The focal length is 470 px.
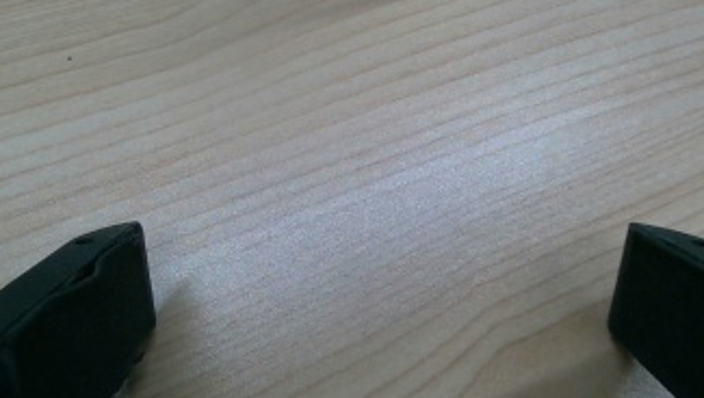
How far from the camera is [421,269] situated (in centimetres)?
10.2

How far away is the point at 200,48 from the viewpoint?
0.130m

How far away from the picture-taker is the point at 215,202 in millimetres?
108

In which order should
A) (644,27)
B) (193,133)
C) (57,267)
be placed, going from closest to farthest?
(57,267)
(193,133)
(644,27)

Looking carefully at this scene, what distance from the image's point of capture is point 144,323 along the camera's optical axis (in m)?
0.087

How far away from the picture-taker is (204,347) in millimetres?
93

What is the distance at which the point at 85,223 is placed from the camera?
0.104m

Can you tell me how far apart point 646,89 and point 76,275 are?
0.460 feet

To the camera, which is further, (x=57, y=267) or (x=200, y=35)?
(x=200, y=35)

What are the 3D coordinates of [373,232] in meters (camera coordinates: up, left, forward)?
(-0.008, -0.005, 0.106)

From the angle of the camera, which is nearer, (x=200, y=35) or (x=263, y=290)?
(x=263, y=290)

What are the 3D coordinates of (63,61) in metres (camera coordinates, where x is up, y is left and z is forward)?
(0.038, 0.079, 0.126)

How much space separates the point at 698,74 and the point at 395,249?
0.100 metres

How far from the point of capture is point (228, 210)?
10.7 cm

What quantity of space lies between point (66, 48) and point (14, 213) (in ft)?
0.168

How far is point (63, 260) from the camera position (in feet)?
0.224

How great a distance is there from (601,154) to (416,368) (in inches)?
2.80

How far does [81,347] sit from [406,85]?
0.316ft

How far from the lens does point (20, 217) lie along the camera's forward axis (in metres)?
0.104

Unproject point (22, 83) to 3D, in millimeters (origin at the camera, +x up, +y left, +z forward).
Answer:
(31, 88, 122)

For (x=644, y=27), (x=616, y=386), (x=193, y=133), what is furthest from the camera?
(x=644, y=27)

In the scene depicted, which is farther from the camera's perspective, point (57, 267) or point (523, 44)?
point (523, 44)

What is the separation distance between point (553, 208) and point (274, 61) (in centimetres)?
8.1
